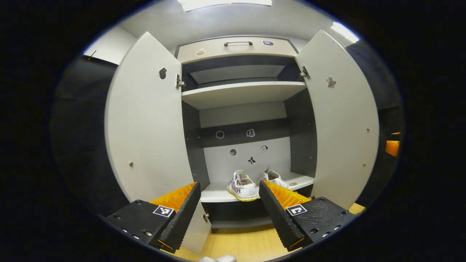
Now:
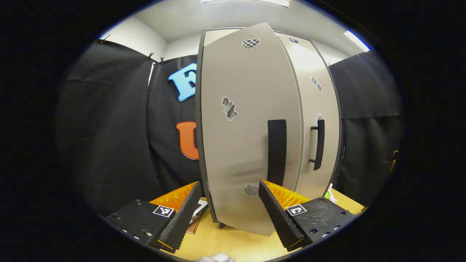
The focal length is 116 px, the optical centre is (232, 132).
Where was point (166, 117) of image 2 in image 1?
hidden
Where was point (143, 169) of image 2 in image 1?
hidden
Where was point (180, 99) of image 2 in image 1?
hidden
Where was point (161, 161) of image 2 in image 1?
hidden
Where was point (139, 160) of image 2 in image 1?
hidden
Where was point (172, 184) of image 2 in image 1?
hidden
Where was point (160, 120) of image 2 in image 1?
hidden
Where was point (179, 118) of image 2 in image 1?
hidden
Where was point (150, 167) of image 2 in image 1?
hidden
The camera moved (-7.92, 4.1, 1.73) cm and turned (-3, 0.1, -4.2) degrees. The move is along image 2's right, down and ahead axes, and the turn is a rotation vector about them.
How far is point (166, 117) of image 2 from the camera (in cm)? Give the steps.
Same point in image 1: hidden, so can't triangulate
Depth by eye ≈ 76.6 cm
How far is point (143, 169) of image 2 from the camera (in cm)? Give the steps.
Same point in image 1: hidden, so can't triangulate
Depth by eye ≈ 60.5 cm
